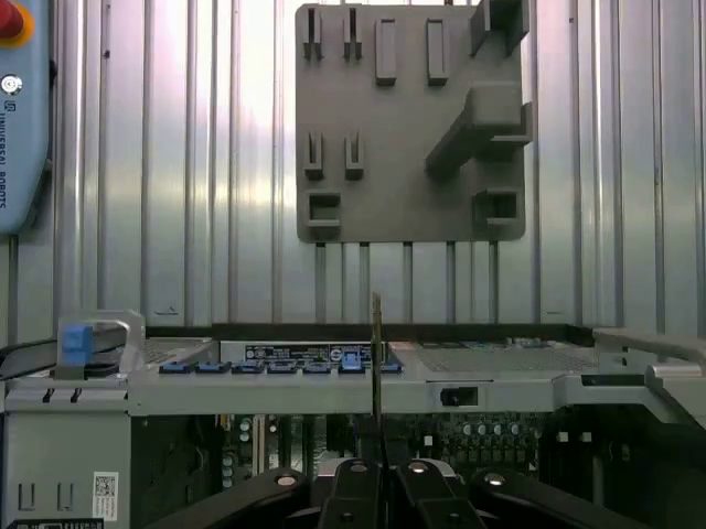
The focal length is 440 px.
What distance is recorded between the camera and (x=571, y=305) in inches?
15.84

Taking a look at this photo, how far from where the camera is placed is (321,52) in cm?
39.4

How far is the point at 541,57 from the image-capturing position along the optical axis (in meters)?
0.41

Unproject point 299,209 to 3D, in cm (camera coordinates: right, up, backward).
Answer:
(-4.6, 5.4, -38.8)

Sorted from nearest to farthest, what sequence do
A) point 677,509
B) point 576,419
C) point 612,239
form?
1. point 677,509
2. point 576,419
3. point 612,239

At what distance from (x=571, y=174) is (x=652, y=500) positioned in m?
0.27

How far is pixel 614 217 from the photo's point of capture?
40.7cm

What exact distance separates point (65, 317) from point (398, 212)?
26.6cm

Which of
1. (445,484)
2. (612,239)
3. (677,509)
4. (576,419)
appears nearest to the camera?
(445,484)

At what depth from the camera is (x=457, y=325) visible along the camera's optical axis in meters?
0.38

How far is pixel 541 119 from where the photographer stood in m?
0.41

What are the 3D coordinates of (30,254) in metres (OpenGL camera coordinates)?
(-0.290, 0.015, -0.391)

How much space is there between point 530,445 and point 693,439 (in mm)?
134

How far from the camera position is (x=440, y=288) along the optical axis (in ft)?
1.31

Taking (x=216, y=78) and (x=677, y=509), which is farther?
(x=216, y=78)

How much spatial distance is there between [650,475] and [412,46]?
0.40 metres

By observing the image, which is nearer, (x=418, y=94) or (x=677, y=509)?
(x=677, y=509)

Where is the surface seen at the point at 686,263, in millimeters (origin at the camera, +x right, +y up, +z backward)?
(316, 7, -406)

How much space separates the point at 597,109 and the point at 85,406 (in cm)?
47.1

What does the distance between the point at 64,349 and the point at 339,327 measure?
20.6cm

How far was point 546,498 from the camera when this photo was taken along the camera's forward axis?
10.0 cm

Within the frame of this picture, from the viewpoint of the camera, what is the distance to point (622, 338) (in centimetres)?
31.0
